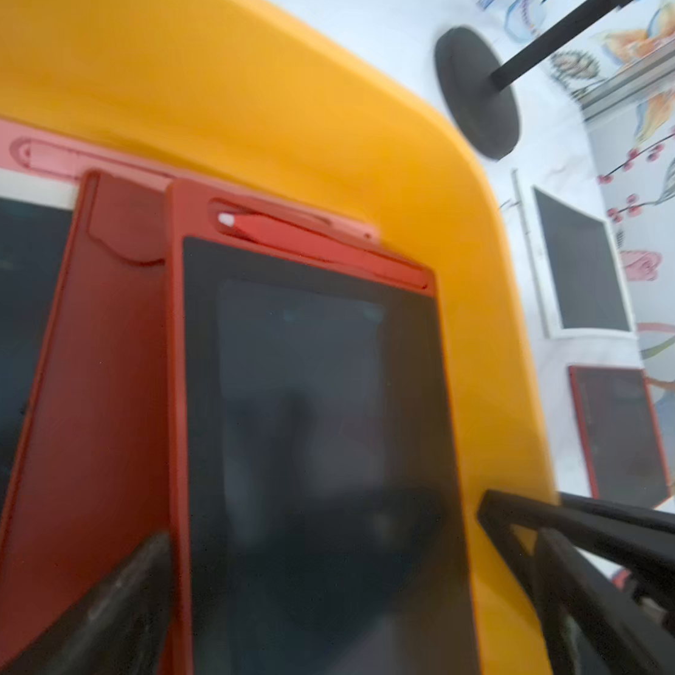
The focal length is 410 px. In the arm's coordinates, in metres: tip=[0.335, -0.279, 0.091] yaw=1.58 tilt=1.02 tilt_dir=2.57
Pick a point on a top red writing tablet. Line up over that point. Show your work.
Top red writing tablet: pixel (316, 411)
Going straight down, the gripper lands at: (279, 540)
Offset right in the picture ≈ 0.012 m
Offset up in the picture ≈ 0.036 m
Picture right, in the arm's axes = (cos(yaw), sin(yaw)) = (cos(1.58), sin(1.58)) = (-0.009, 1.000)
Picture up, in the arm's axes = (-sin(yaw), cos(yaw)) = (-1.000, -0.009)
Move = offset right × picture right + offset up × picture up = 0.012 × (-0.009, 1.000) + 0.036 × (-1.000, -0.009) = (-0.036, 0.012) m
New position = tip + move = (0.335, -0.279) + (-0.036, 0.012) = (0.299, -0.267) m
Distance to move = √((-0.036)² + 0.012²) = 0.038 m
Lined up before moving (within 0.02 m)? 0.038 ≥ 0.02, so no
